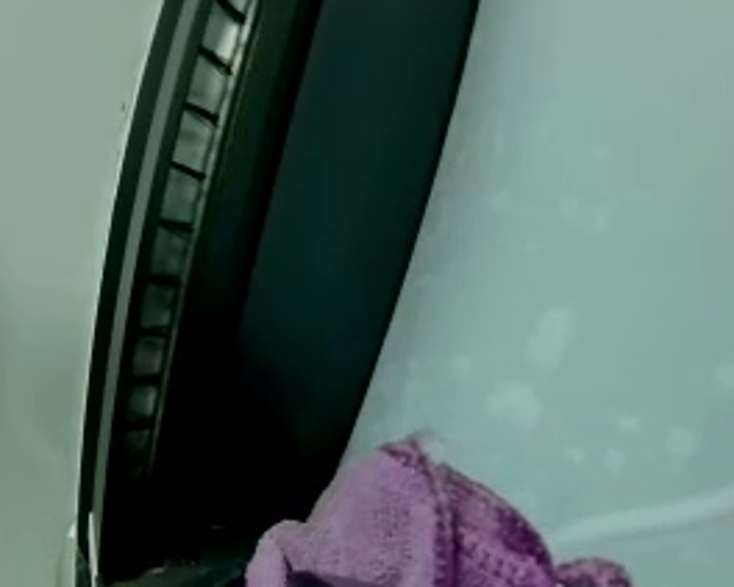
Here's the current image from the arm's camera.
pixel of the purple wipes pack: not visible
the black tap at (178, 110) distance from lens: not in this picture
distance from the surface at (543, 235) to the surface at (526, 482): 0.060 meters
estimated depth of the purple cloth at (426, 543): 0.098 meters
